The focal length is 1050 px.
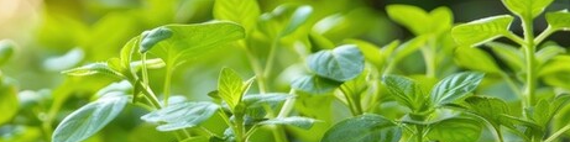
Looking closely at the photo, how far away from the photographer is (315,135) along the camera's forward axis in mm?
701

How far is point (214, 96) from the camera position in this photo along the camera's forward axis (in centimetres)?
58

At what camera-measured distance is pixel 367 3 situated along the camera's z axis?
2.34m

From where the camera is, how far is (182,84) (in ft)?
3.46

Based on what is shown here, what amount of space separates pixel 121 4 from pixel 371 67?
49 cm

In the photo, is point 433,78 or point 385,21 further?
point 385,21

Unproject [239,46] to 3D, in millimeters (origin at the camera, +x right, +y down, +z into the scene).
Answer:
(-33, -18, 762)

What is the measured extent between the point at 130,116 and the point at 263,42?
0.18 meters

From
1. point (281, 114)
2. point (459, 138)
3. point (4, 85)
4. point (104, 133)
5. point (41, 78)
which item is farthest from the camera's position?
point (41, 78)

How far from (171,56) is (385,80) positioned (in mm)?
120

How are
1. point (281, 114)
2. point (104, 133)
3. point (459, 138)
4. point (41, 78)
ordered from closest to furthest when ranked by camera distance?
point (459, 138) < point (281, 114) < point (104, 133) < point (41, 78)

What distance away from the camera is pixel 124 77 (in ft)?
1.91

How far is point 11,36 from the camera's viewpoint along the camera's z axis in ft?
7.89

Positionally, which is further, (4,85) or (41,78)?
(41,78)

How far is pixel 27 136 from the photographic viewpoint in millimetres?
758

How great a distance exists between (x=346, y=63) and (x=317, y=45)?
0.23 metres

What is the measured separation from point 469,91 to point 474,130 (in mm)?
26

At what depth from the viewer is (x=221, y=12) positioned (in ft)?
2.29

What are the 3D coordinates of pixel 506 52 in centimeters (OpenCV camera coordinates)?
(15, -1, 72)

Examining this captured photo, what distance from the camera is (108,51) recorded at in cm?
101

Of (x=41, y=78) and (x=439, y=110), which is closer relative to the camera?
(x=439, y=110)

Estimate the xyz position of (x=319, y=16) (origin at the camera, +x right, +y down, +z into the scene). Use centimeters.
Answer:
(4, -6, 111)

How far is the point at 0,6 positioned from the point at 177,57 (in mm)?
3973
